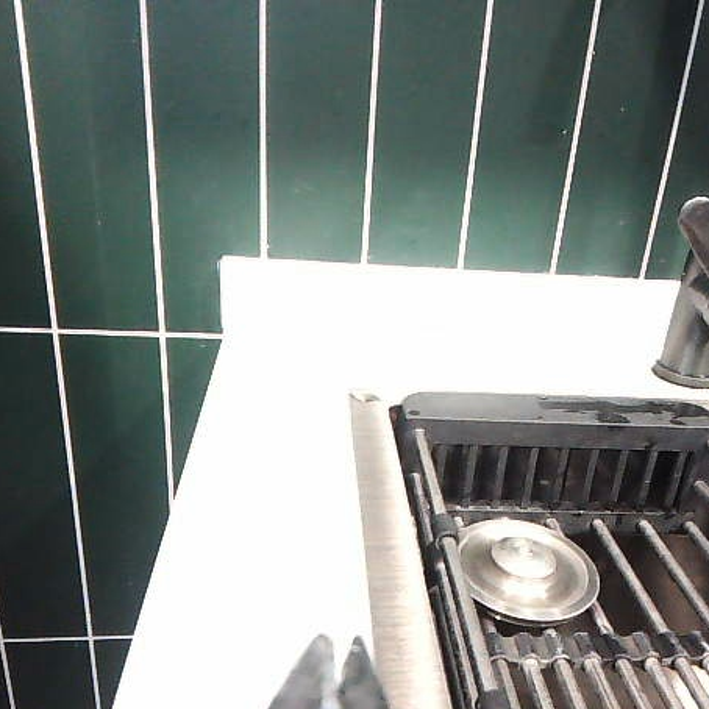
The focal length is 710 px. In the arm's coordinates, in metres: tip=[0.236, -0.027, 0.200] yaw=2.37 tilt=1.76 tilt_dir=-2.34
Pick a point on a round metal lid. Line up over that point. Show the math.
Round metal lid: at (528, 570)
Spot straight below the gripper: below the picture
Error right in the picture ≈ 0.084 m
Error up in the picture ≈ 0.263 m
Picture right, in the arm's axes = (cos(yaw), sin(yaw)) = (cos(2.37), sin(2.37)) = (-0.717, 0.697)
Picture up, in the arm's axes = (-sin(yaw), cos(yaw)) = (-0.697, -0.717)
Move = error right × picture right + error up × picture up = 0.084 × (-0.717, 0.697) + 0.263 × (-0.697, -0.717) = (-0.244, -0.130) m
New position = tip + move = (0.236, -0.027) + (-0.244, -0.130) = (-0.008, -0.157) m
Distance to move = √((-0.244)² + (-0.130)²) = 0.276 m
Lined up before the move (within 0.02 m)? 0.276 ≥ 0.02, so no
